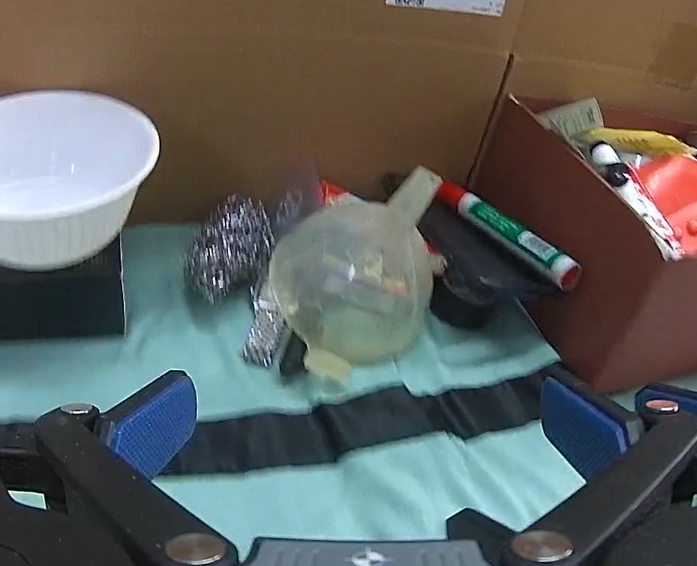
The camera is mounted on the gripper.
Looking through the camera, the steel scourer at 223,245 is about thirty-one centimetres away.
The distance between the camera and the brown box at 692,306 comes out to twenty-eight centimetres.
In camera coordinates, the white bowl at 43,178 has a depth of twenty-nine centimetres.
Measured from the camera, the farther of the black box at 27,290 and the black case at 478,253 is the black case.
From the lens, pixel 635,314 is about twenty-seven centimetres away.
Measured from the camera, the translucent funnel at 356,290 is twenty-eight centimetres away.
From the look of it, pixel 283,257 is twenty-nine centimetres from the camera.
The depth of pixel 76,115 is twenty-eight centimetres.
